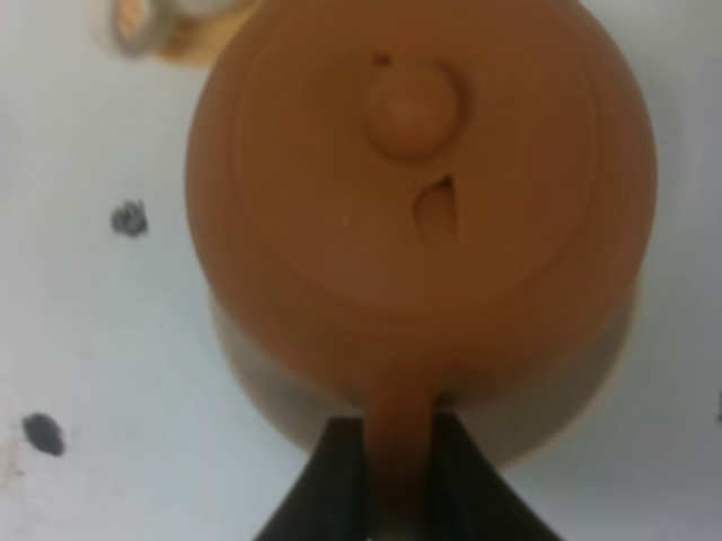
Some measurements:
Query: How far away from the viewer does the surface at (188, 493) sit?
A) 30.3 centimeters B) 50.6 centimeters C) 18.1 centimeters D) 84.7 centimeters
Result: C) 18.1 centimeters
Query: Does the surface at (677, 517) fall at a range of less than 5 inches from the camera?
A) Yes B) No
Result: B) No
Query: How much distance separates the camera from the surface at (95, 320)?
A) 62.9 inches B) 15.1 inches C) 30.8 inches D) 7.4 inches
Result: D) 7.4 inches
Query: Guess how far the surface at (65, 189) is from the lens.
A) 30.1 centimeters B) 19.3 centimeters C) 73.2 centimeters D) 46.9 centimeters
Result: B) 19.3 centimeters
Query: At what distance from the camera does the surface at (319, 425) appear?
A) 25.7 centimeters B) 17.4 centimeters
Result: B) 17.4 centimeters
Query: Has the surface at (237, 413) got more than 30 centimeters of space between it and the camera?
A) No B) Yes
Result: A) No
